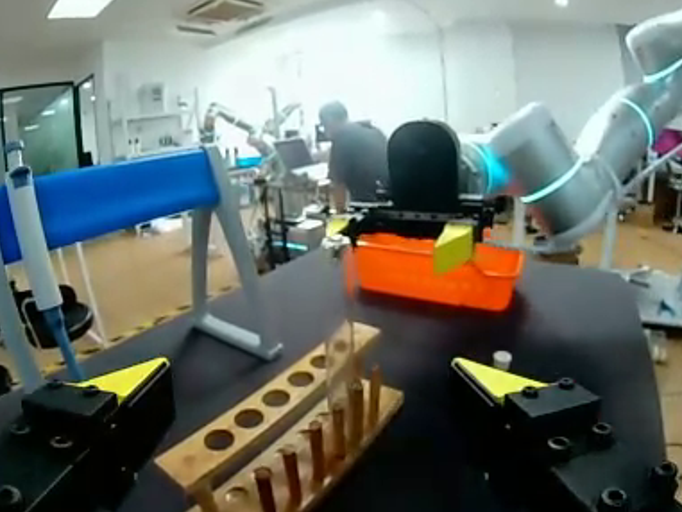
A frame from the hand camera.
Is the spot at column 376, row 262 at less than 30 centimeters from the camera?

no

Find the distance between the spot at column 353, row 312 and the camera. In centimeters, please.

59.3 centimeters

Quick one: depth of the spot at column 213, row 81? In centimeters, please.

505.0 centimeters

What's the depth to the spot at column 410, row 298? In centimeters, please.

63.3 centimeters

How far from the camera would you say the spot at column 321, row 332 is? In centimeters, please.

54.4 centimeters

